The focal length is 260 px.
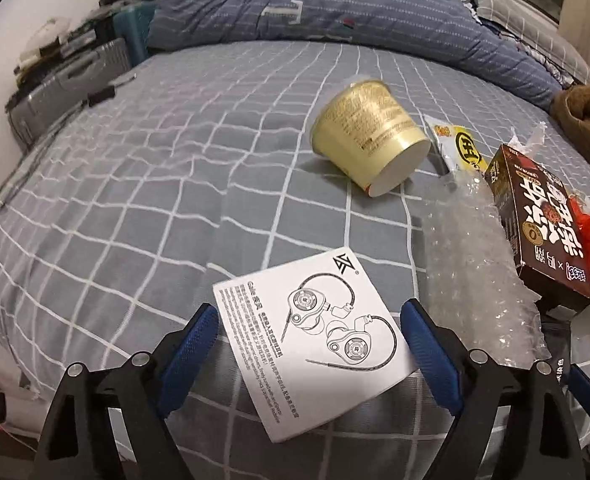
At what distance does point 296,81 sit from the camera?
374 mm

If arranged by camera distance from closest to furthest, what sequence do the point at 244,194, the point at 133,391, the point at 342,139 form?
the point at 133,391 → the point at 342,139 → the point at 244,194

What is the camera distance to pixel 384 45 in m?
0.588

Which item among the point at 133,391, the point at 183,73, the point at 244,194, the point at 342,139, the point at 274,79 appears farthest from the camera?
the point at 183,73

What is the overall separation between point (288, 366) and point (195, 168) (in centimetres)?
19.1

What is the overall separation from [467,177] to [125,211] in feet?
0.864

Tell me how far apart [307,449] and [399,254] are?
13.4 cm

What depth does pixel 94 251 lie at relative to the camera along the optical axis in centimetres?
16.4

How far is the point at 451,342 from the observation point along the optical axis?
0.074 metres

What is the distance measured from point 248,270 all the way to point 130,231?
0.353 feet

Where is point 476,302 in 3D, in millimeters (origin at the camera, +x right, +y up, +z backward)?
(87, -30, -100)

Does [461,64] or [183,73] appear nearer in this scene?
[183,73]

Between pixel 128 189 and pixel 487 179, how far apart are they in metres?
0.349

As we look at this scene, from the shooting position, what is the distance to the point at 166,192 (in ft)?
0.654

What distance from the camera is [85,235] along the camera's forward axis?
6.70 inches

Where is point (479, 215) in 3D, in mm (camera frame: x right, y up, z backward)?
(108, 14, -124)

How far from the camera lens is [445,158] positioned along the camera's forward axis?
0.203 metres

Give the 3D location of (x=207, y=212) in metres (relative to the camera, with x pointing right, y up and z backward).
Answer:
(-0.065, 0.020, -0.183)

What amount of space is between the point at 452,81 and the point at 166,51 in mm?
914

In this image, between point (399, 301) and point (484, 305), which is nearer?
point (484, 305)

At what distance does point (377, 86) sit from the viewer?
0.528 ft

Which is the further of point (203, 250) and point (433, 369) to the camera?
point (203, 250)

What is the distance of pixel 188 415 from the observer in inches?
4.13
